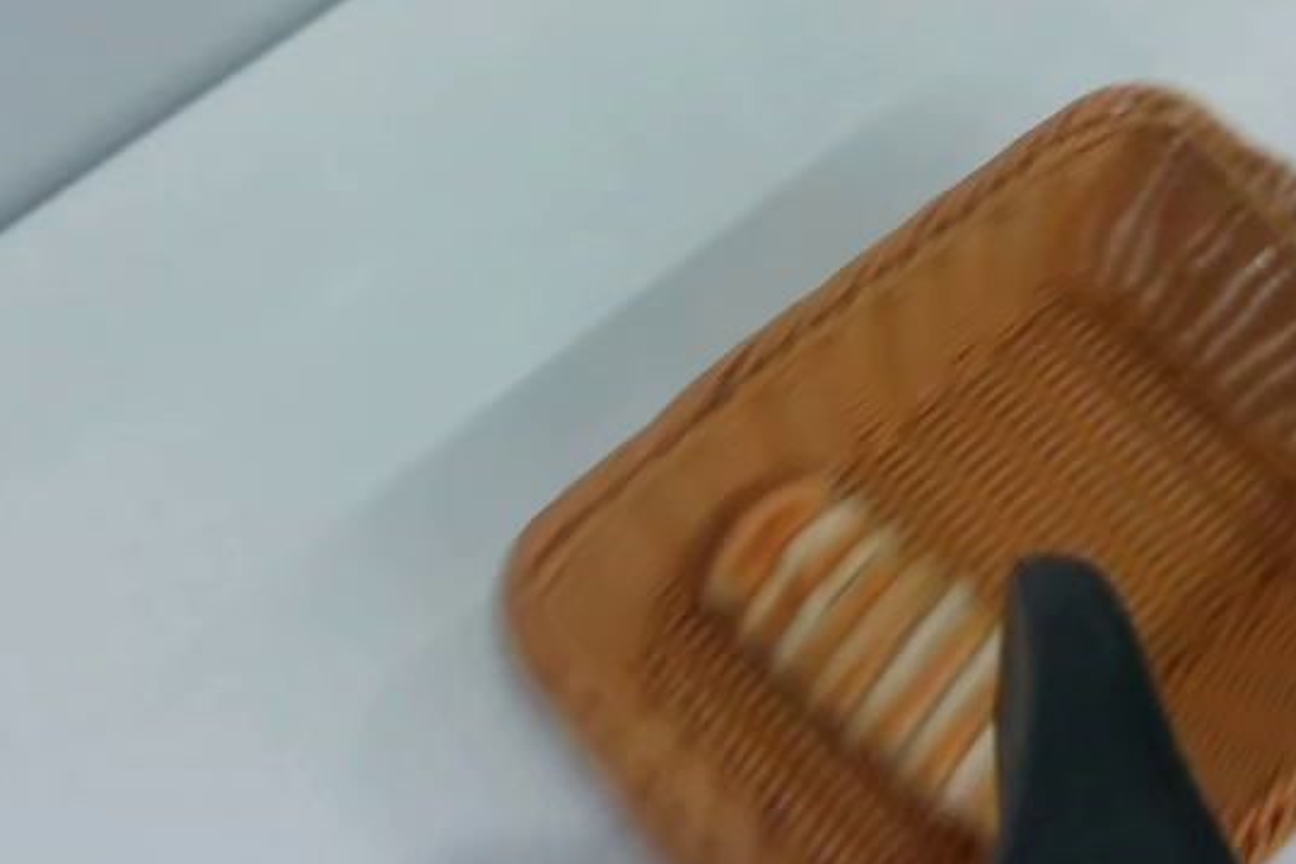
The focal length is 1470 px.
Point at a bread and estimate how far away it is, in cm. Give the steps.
Pixel: (886, 645)
Endpoints: (826, 724), (943, 573)
Size in the image = √((943 − 826)² + (724 − 573)²) = 191 px
Real size ≈ 6.1 cm
Depth = focal length × real size / size in the image = 1470 × 6.1 / 191 = 46.9 cm
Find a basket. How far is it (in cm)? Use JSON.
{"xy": [1123, 355], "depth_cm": 54.7}
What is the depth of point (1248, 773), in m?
0.444
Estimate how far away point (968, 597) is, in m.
0.483
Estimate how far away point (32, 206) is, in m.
0.574
